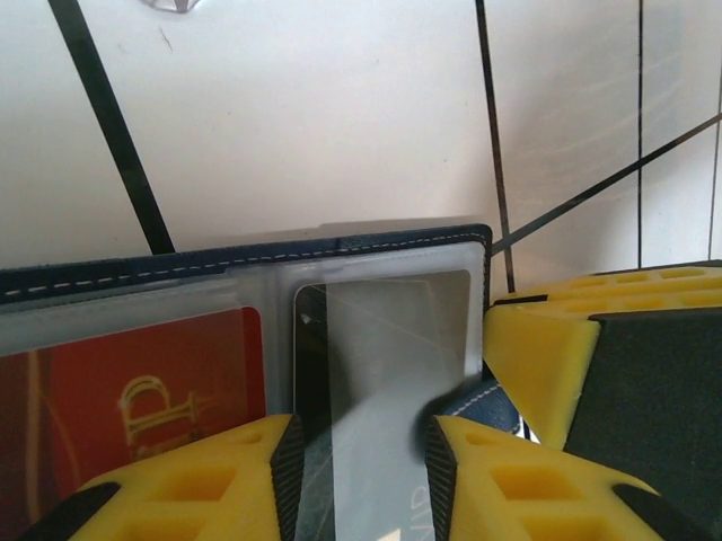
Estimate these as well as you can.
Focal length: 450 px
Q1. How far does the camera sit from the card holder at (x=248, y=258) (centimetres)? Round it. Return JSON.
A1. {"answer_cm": 9}

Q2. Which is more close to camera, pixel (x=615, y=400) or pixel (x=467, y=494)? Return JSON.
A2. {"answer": "pixel (x=467, y=494)"}

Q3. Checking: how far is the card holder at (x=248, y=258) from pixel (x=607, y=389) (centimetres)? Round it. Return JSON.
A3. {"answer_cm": 8}

